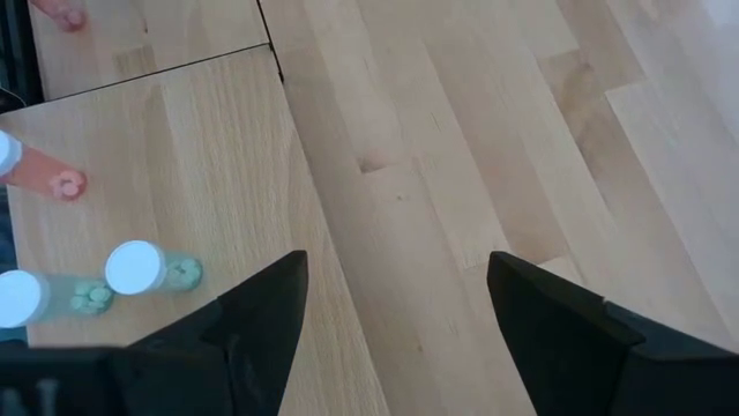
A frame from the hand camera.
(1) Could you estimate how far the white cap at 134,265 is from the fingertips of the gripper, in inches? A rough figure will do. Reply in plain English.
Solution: Close to 6 in.
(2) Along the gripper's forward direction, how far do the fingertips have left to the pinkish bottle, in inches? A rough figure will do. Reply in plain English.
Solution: The pinkish bottle: 4 in.
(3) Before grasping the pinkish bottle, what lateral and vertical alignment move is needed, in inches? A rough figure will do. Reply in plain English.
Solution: Move the gripper 8 in left and 0 in up.
